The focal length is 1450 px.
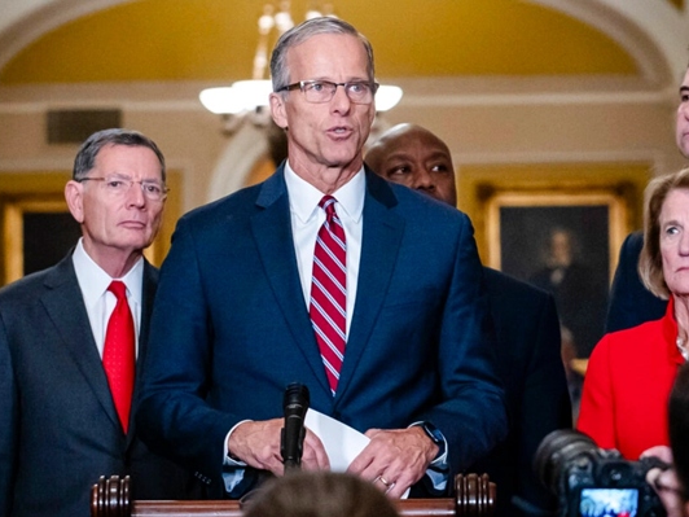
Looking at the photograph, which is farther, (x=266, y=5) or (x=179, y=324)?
(x=266, y=5)

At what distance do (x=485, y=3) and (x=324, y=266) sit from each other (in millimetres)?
10211

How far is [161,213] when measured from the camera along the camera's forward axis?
12.0 ft

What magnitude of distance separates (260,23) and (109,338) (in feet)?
29.9

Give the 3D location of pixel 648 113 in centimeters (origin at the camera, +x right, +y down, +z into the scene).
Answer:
(268, -128, 1283)

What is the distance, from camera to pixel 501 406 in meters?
2.84

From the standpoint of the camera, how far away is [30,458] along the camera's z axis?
11.4ft

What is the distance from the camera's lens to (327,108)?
112 inches

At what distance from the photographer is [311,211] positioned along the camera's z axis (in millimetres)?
2914

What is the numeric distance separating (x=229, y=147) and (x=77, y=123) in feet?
4.51

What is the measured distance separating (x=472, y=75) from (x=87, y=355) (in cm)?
973

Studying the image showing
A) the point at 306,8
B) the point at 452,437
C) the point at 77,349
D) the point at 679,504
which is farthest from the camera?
the point at 306,8

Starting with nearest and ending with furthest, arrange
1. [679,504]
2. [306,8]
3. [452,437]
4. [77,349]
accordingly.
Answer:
[679,504] → [452,437] → [77,349] → [306,8]

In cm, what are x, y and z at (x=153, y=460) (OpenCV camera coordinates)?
(-46, 48, 348)

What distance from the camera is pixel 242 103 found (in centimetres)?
1084

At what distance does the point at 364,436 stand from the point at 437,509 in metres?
0.36

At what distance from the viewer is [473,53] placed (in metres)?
12.9

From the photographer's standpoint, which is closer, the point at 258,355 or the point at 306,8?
the point at 258,355

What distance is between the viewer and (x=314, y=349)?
9.16 ft

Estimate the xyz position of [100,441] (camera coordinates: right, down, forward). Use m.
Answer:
(-0.58, 0.43, 3.45)

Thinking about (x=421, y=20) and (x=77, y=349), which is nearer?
(x=77, y=349)

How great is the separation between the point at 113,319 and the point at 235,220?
0.77m

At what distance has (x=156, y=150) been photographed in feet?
12.2
